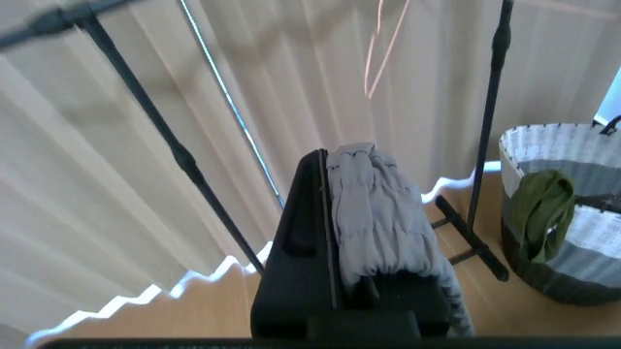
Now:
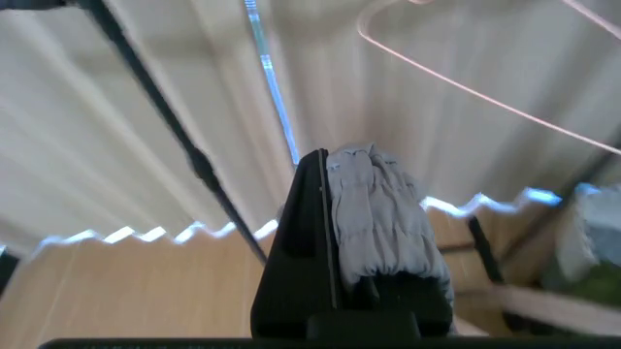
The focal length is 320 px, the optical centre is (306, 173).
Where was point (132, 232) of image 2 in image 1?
[126, 299]
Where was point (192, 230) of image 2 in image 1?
[187, 281]
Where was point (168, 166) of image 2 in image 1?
[154, 208]
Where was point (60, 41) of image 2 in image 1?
[52, 101]
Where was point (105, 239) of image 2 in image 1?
[98, 315]
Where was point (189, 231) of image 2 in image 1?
[184, 282]
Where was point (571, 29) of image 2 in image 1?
[442, 16]
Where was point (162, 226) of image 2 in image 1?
[156, 283]
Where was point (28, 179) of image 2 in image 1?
[18, 256]
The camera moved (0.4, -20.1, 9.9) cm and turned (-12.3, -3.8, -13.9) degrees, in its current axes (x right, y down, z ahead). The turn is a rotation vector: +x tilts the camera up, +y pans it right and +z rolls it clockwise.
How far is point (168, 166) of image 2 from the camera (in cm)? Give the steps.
Match in image 1: (154, 208)
Lens distortion: small
Without the rotation = (154, 208) rotated by (12.3, 3.8, 13.9) degrees = (182, 105)
Parallax in y = 105 - 166 = -61 px
Pixels from centre = 105 - 173 = -68 px
Depth = (focal length × move down - pixels from centre × move ahead) / parallax = (320 × (-20.1) - (-68) × 9.9) / (-61) = (-6432 - (-673.2)) / (-61) = -5758.8 / (-61) = 94.4 cm
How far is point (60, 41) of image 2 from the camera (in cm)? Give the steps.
Match in image 1: (52, 101)
Lens distortion: small
Without the rotation = (52, 101) rotated by (12.3, 3.8, 13.9) degrees = (97, -31)
Parallax in y = -31 - 41 = -72 px
Pixels from centre = -31 - 173 = -204 px
Depth = (focal length × move down - pixels from centre × move ahead) / parallax = (320 × (-20.1) - (-204) × 9.9) / (-72) = (-6432 - (-2019.6)) / (-72) = -4412.4 / (-72) = 61.3 cm
